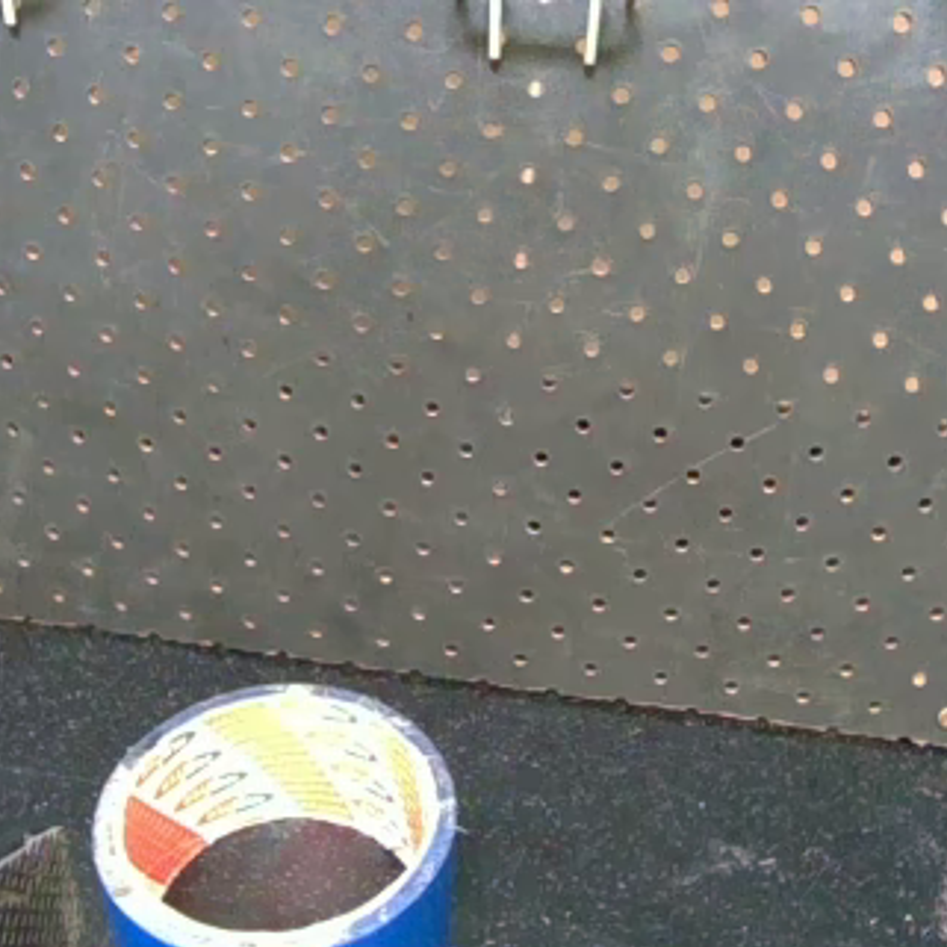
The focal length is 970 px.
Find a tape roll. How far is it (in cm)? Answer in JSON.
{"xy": [290, 768], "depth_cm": 29.6}
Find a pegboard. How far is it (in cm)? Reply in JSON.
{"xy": [827, 370], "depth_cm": 30.4}
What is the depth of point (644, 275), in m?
0.302
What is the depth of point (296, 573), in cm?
36.0
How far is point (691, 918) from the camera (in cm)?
28.0
